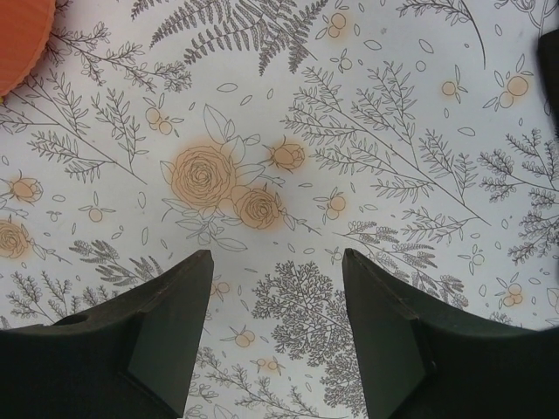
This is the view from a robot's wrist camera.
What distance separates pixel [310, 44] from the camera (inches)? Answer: 7.9
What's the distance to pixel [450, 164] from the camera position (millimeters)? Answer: 218
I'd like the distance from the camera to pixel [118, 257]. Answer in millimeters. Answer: 233
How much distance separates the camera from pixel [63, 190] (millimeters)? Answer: 222
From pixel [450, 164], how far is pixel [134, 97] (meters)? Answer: 0.202
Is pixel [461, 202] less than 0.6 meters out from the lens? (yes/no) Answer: Yes.
